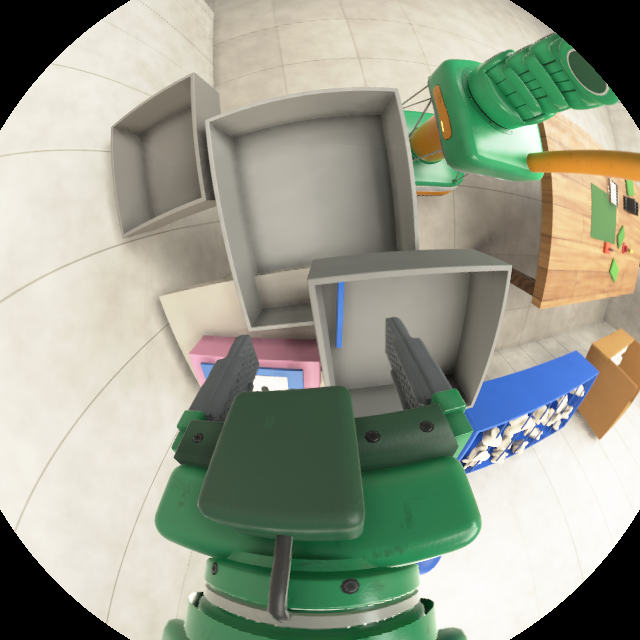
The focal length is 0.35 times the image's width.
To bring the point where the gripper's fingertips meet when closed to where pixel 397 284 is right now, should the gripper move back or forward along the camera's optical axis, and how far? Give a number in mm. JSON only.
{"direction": "forward", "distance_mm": 261}

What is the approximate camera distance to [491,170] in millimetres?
326

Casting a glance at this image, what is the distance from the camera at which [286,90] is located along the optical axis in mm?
788

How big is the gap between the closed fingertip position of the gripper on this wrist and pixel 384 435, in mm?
101

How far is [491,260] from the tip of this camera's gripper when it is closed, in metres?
0.345

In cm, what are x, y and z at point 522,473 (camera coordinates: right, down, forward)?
(107.8, 81.7, 63.2)

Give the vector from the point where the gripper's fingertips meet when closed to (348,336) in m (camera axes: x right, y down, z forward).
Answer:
(0.062, 0.019, 0.320)

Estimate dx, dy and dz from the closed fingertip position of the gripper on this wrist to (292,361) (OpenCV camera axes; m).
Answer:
(-0.065, 0.083, 0.369)

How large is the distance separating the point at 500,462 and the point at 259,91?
7.942 ft

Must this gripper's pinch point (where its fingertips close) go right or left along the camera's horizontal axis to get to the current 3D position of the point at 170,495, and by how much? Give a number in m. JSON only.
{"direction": "left", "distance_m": 0.045}

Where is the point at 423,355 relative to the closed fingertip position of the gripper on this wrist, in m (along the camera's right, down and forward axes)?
(0.054, 0.002, -0.052)

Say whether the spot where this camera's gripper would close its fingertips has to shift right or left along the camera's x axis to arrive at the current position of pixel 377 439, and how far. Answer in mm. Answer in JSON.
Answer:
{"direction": "right", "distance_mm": 18}

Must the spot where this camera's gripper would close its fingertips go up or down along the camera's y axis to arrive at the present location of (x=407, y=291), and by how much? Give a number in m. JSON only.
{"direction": "up", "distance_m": 0.074}

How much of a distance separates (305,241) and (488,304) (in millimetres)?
430

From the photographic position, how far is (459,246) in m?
1.186

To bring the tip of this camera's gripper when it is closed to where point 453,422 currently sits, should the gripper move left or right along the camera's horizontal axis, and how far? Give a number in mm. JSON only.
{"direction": "right", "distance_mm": 51}

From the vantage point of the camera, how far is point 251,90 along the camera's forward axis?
2.545 ft

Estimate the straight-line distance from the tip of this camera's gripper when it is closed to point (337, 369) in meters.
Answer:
0.379

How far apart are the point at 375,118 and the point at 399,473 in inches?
24.27

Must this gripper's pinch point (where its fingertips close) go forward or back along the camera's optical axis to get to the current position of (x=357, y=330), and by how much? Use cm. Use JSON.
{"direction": "forward", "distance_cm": 31.2}
